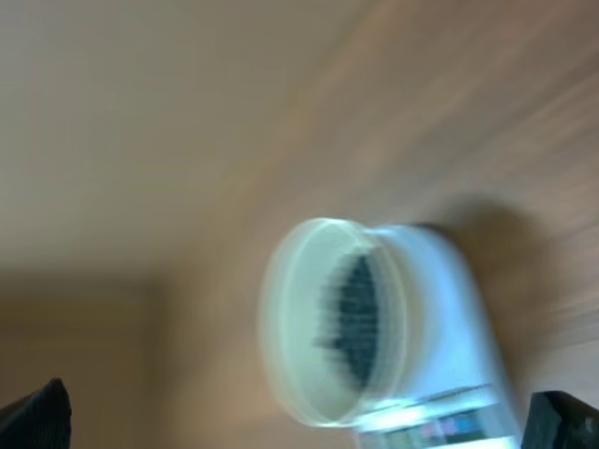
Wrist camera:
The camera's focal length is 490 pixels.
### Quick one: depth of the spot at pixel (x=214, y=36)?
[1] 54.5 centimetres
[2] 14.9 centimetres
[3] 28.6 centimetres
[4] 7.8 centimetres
1

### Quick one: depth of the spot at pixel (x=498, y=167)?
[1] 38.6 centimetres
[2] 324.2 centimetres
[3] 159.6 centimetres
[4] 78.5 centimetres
1

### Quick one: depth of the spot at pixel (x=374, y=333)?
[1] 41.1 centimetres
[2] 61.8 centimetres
1

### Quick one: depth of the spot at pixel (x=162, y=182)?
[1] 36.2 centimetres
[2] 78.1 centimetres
2

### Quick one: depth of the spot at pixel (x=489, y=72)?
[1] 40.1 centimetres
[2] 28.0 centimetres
1

